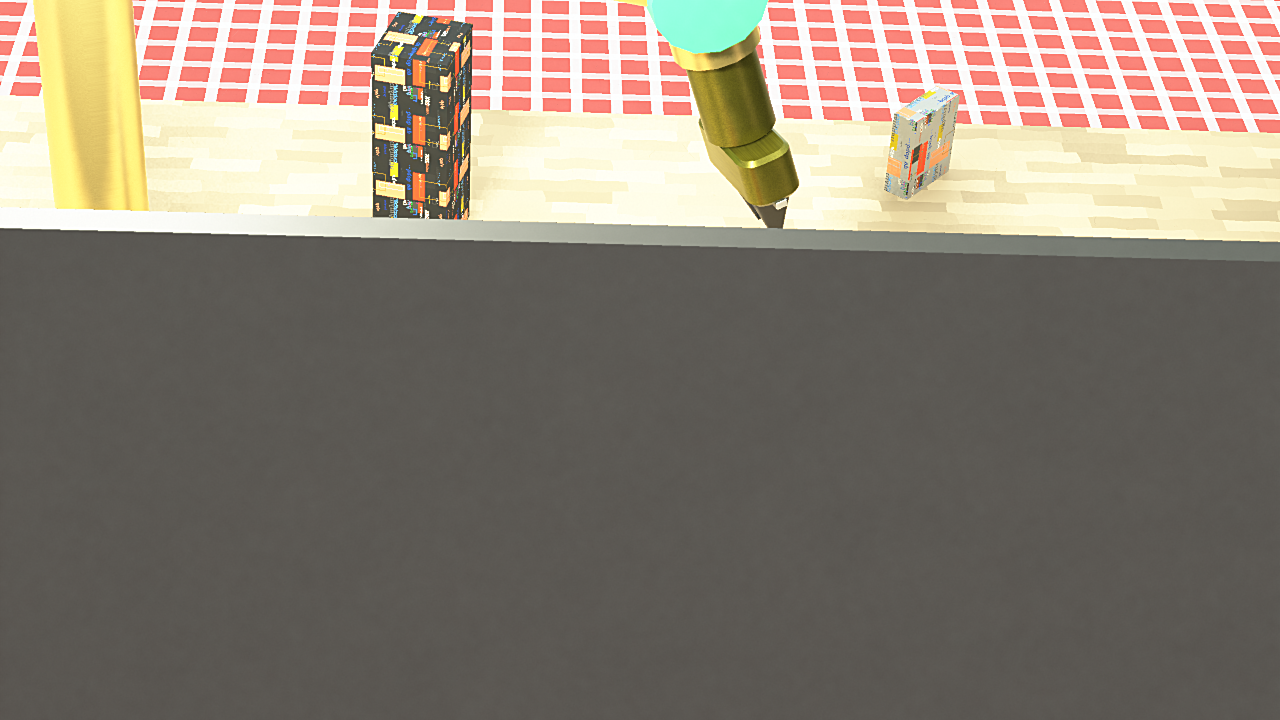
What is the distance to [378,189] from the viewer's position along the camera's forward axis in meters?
2.262

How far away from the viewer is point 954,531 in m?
1.542

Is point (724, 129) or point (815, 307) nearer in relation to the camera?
point (815, 307)

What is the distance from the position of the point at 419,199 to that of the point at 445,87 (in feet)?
0.396

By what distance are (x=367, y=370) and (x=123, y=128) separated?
0.520 meters

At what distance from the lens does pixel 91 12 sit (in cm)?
182.0

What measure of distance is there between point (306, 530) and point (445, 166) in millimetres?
757

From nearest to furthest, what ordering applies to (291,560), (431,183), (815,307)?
1. (815,307)
2. (291,560)
3. (431,183)

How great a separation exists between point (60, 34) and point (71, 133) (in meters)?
0.082

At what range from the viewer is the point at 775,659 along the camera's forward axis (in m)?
1.600

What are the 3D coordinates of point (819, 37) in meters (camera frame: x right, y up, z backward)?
(0.273, 0.490, -3.898)

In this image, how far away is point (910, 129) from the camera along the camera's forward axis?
236.9cm

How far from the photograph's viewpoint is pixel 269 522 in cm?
152.0

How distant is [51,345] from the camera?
143.8cm

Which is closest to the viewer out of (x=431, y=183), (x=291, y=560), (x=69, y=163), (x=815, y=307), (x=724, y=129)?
(x=815, y=307)

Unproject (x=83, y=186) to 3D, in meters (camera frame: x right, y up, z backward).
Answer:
(-0.414, 0.129, -1.906)

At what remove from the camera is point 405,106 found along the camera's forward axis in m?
2.205

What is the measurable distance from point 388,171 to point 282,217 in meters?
0.841

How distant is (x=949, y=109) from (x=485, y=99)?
4.602 feet

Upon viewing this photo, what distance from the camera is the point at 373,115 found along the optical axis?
7.277ft

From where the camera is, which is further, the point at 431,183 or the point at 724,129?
the point at 431,183

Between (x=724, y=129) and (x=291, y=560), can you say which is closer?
(x=291, y=560)

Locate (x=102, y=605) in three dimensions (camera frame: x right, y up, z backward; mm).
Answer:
(-326, -149, -1555)
